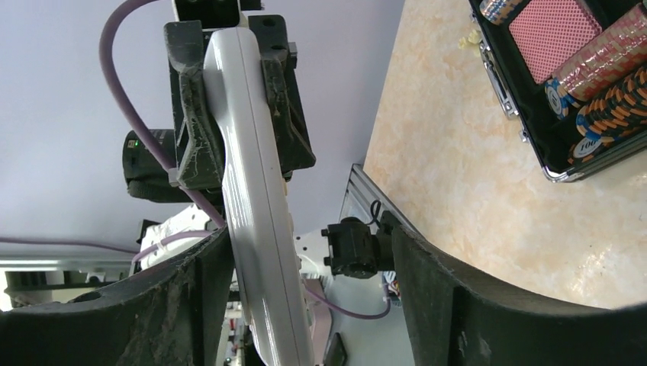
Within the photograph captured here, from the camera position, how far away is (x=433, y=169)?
52.5 centimetres

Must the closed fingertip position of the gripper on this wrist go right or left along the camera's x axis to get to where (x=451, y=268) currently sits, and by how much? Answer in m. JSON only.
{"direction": "right", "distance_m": 0.041}

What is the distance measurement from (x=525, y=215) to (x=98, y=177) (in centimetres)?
77.1

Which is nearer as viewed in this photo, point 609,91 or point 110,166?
point 609,91

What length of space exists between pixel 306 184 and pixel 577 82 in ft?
2.002

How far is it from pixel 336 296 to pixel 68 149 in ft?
2.275

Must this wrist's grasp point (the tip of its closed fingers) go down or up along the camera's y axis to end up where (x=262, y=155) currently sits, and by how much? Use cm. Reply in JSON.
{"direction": "up", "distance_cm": 3.1}

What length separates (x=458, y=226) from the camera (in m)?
0.465

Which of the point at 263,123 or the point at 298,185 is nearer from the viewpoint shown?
the point at 263,123

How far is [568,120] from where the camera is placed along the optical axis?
0.985 ft

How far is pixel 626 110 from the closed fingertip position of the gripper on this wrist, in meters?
0.261

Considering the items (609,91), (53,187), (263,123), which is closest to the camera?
(263,123)

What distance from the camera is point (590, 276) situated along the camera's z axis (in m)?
0.298

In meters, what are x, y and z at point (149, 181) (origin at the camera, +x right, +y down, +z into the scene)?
(-0.137, -0.003, 0.258)

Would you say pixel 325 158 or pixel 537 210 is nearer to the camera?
pixel 537 210

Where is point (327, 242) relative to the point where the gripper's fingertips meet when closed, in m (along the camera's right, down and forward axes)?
(0.010, 0.069, 0.367)

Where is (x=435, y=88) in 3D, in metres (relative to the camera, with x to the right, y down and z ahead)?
(0.181, -0.158, 0.534)

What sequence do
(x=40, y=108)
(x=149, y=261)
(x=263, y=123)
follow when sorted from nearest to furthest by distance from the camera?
1. (x=263, y=123)
2. (x=149, y=261)
3. (x=40, y=108)

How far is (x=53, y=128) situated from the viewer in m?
0.628

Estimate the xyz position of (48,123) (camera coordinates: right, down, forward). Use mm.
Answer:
(-525, -119, 622)

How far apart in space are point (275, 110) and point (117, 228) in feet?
2.585

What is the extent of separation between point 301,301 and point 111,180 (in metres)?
0.730

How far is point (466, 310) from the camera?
7.5 centimetres

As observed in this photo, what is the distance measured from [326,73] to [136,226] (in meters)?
0.553

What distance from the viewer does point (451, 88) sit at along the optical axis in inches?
19.54

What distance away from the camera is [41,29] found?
559mm

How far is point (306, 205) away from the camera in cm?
84.9
